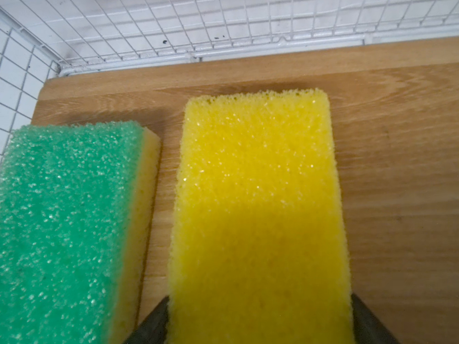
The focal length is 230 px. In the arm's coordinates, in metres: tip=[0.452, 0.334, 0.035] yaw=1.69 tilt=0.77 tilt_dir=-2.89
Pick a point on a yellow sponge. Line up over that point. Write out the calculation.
Yellow sponge: at (258, 202)
Going straight down, the gripper lands at: (257, 305)
Error right in the picture ≈ 0.002 m
Error up in the picture ≈ 0.037 m
Picture right, in the arm's axes = (cos(yaw), sin(yaw)) = (cos(1.69), sin(1.69)) = (-0.119, 0.993)
Picture up, in the arm's axes = (-sin(yaw), cos(yaw)) = (-0.993, -0.119)
Move = error right × picture right + error up × picture up = 0.002 × (-0.119, 0.993) + 0.037 × (-0.993, -0.119) = (-0.037, -0.002) m
Goal = tip + move = (0.452, 0.334) + (-0.037, -0.002) = (0.415, 0.332) m
Length of the move = √((-0.037)² + (-0.002)²) = 0.037 m
Lined up before the move (within 0.02 m)? 0.037 ≥ 0.02, so no
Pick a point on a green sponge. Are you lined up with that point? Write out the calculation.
Green sponge: at (57, 237)
Going straight down, the gripper lands at: (257, 305)
Error right in the picture ≈ -0.086 m
Error up in the picture ≈ 0.025 m
Picture right, in the arm's axes = (cos(yaw), sin(yaw)) = (cos(1.69), sin(1.69)) = (-0.119, 0.993)
Picture up, in the arm's axes = (-sin(yaw), cos(yaw)) = (-0.993, -0.119)
Move = error right × picture right + error up × picture up = -0.086 × (-0.119, 0.993) + 0.025 × (-0.993, -0.119) = (-0.015, -0.088) m
Goal = tip + move = (0.452, 0.334) + (-0.015, -0.088) = (0.437, 0.246) m
Length of the move = √((-0.015)² + (-0.088)²) = 0.089 m
Lined up (within 0.02 m)? 0.089 ≥ 0.02, so no
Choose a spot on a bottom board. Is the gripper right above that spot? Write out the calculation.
Bottom board: at (448, 184)
Going straight down, the gripper lands at: (257, 305)
Error right in the picture ≈ 0.089 m
Error up in the picture ≈ 0.048 m
Picture right, in the arm's axes = (cos(yaw), sin(yaw)) = (cos(1.69), sin(1.69)) = (-0.119, 0.993)
Picture up, in the arm's axes = (-sin(yaw), cos(yaw)) = (-0.993, -0.119)
Move = error right × picture right + error up × picture up = 0.089 × (-0.119, 0.993) + 0.048 × (-0.993, -0.119) = (-0.058, 0.083) m
Goal = tip + move = (0.452, 0.334) + (-0.058, 0.083) = (0.394, 0.417) m
Length of the move = √((-0.058)² + 0.083²) = 0.101 m
Lined up (within 0.02 m)? 0.101 ≥ 0.02, so no
